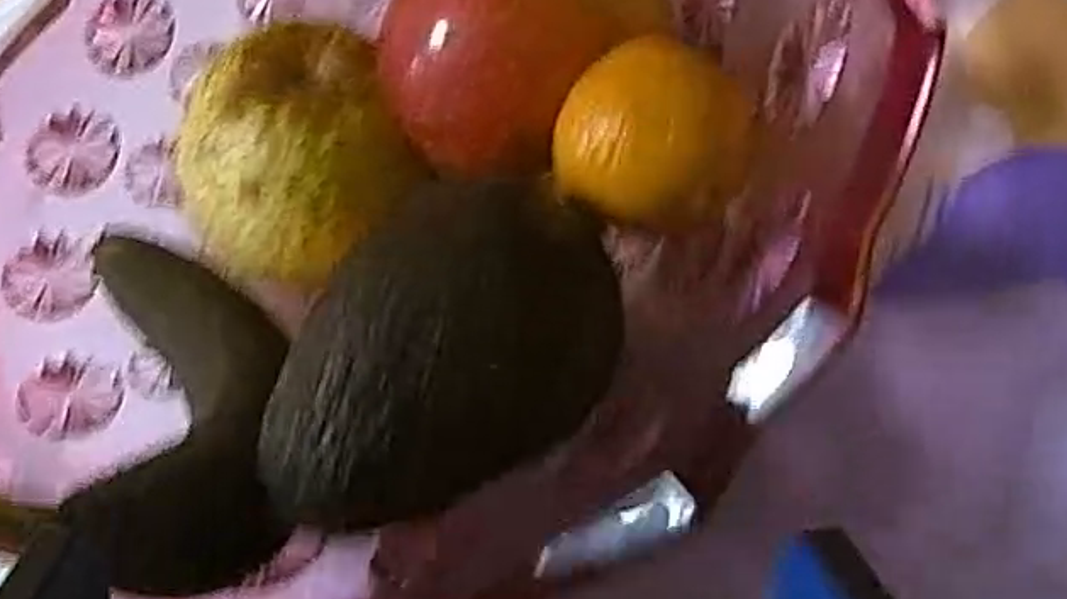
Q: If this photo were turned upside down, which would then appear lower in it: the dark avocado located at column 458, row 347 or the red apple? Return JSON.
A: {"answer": "the red apple"}
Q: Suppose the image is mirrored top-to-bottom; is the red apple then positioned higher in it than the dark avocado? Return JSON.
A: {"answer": "no"}
